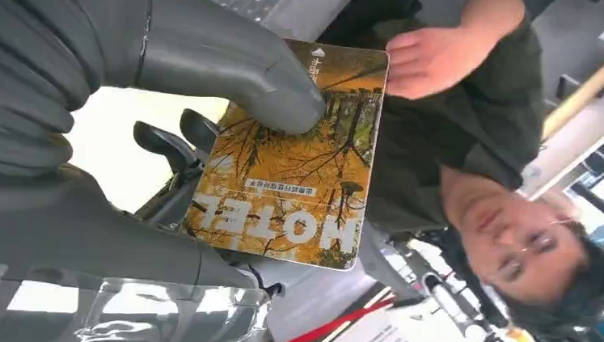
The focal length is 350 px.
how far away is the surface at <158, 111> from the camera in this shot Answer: 1.7 ft.
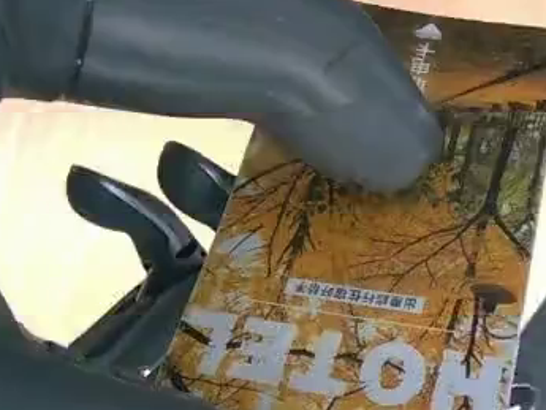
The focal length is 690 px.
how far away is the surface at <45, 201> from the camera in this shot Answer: 1.2 ft.
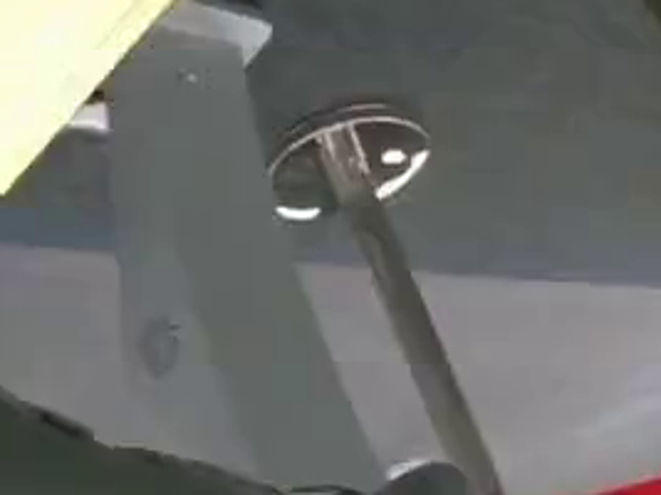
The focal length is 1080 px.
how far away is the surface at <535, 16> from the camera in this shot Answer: 7.4 ft.
